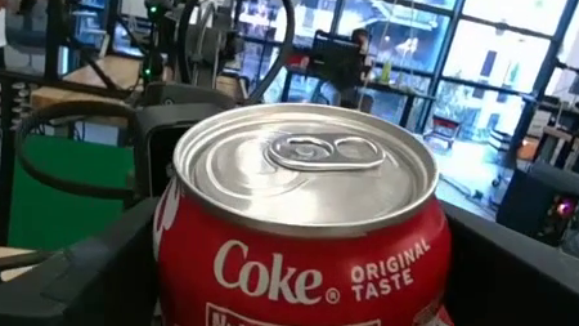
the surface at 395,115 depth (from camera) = 460.1 cm
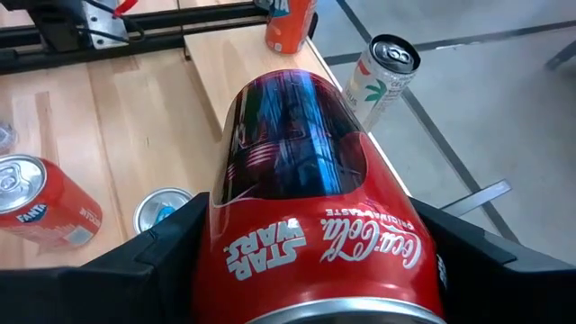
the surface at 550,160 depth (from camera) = 174.2 cm
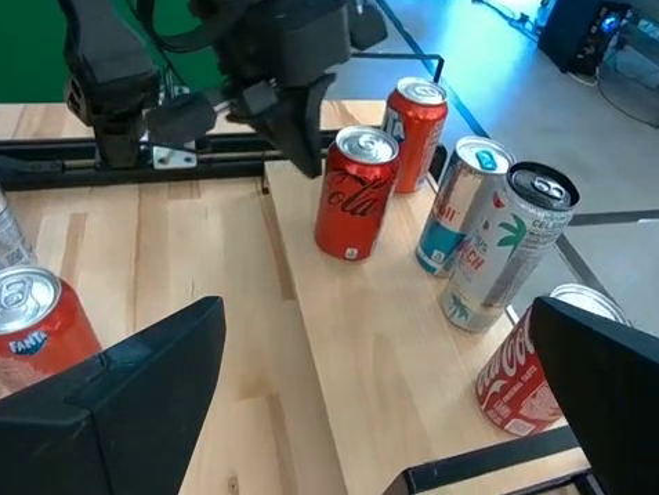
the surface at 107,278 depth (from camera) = 45.8 cm
